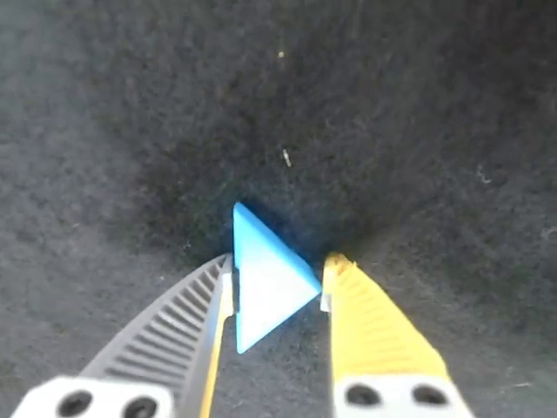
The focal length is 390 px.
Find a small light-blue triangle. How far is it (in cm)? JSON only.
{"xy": [265, 282], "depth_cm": 12.8}
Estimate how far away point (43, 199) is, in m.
0.13
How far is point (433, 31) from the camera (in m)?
0.10
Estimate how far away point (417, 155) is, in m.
0.12
